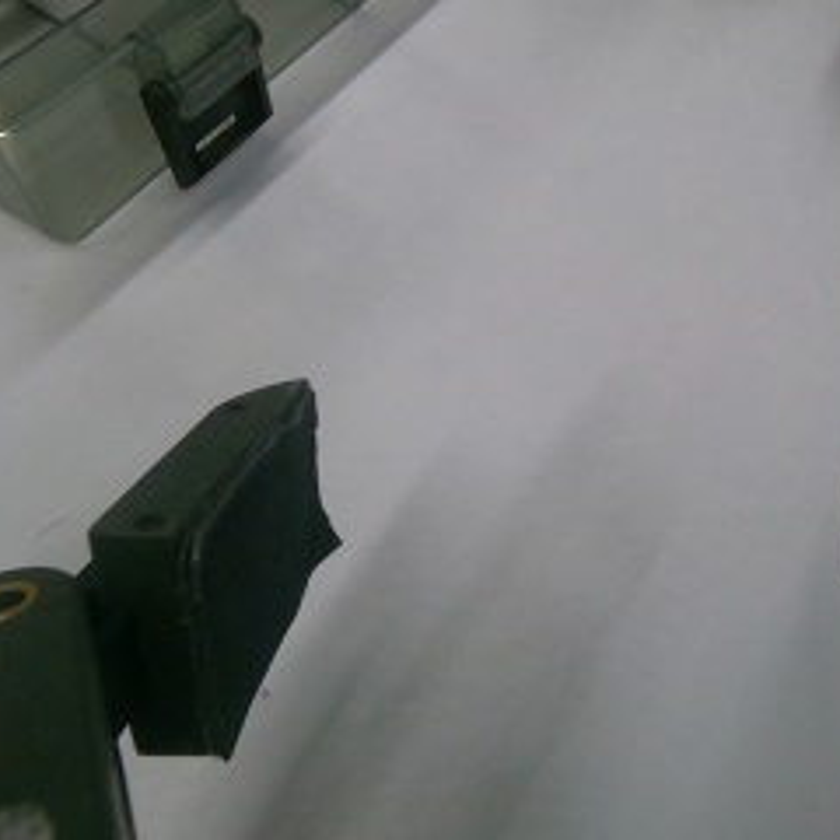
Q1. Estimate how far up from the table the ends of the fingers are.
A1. The tips are 1.3 in up.

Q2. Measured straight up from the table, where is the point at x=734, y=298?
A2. It's 0.0 in up.

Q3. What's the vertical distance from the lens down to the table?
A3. It's 5.2 in up.

